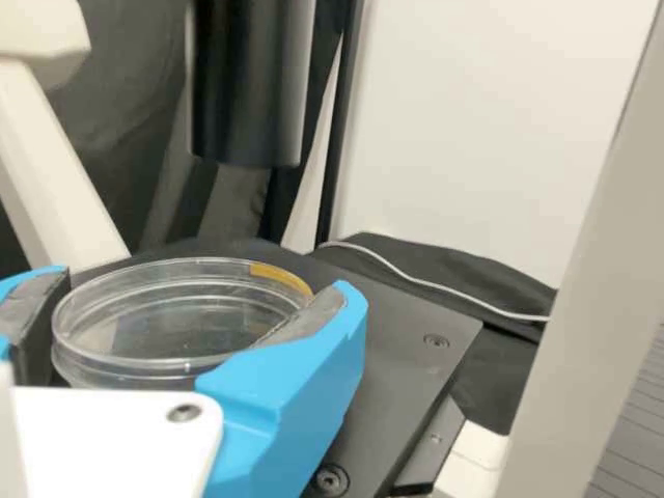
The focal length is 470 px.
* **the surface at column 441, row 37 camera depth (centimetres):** 79.4
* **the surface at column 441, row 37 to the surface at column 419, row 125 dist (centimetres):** 14.5
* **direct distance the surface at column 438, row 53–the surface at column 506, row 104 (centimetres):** 14.6
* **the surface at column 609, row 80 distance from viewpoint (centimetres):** 69.5
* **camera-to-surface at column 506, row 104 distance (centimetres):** 76.7
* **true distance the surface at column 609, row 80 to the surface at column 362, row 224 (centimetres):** 47.4
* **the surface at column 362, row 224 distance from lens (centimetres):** 94.6
